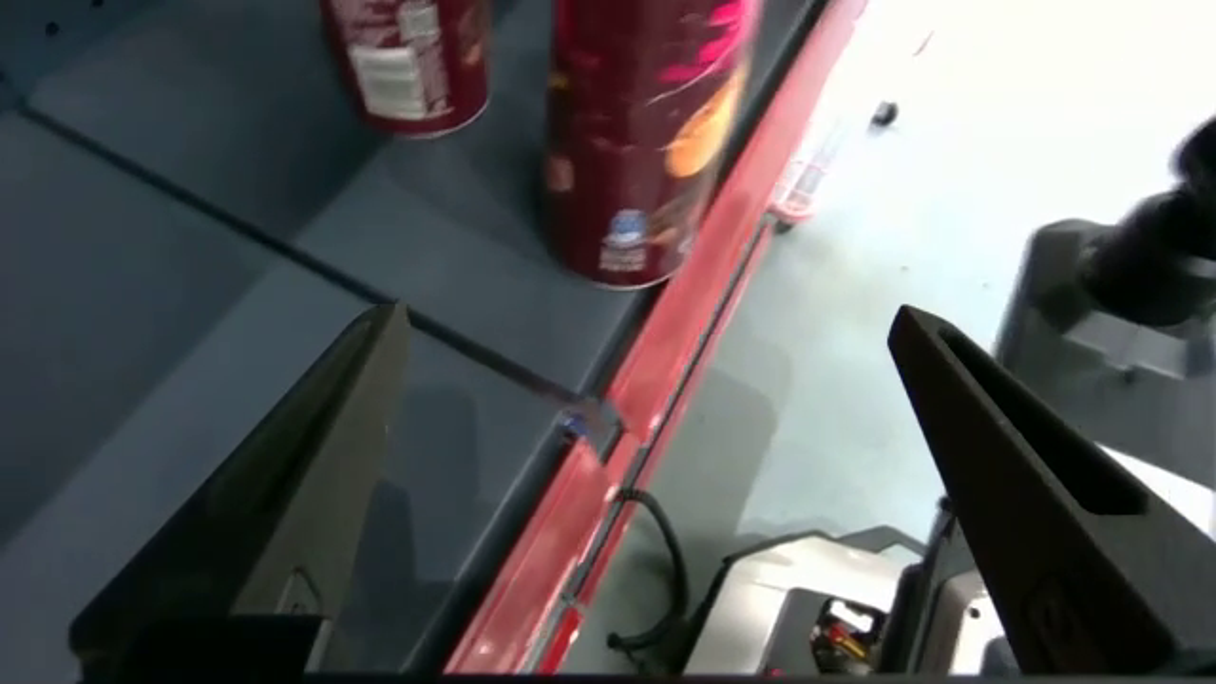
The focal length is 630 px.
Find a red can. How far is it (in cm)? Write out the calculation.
Position in the image: (411, 44)
Opposite edges: (344, 68), (487, 68)
Size in pixels = 487 − 344 = 143 px
Physical size ≈ 6.0 cm
Distance = focal length × physical size / size in pixels = 630 × 6.0 / 143 = 26.4 cm
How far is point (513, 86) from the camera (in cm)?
31.1
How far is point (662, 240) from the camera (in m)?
0.24
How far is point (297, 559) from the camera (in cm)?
8.0
